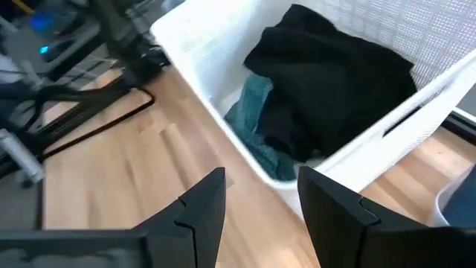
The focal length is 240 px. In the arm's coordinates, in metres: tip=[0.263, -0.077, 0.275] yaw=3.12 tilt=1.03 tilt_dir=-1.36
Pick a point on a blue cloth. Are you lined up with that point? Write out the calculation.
Blue cloth: pixel (242, 117)
Where the gripper would land, going straight down: (325, 265)
Offset right in the image ≈ -0.085 m
Offset up in the image ≈ 0.206 m
Image right, in the arm's axes = (cos(yaw), sin(yaw)) = (cos(3.12), sin(3.12)) = (-1.000, 0.022)
Image up, in the arm's axes = (-sin(yaw), cos(yaw)) = (-0.022, -1.000)
Move = offset right × image right + offset up × image up = -0.085 × (-1.000, 0.022) + 0.206 × (-0.022, -1.000) = (0.080, -0.208) m
Target = tip + move = (0.263, -0.077) + (0.080, -0.208) = (0.343, -0.285) m
Distance to move = √(0.080² + (-0.208)²) = 0.223 m
Lined up (within 0.02 m)? 0.223 ≥ 0.02, so no
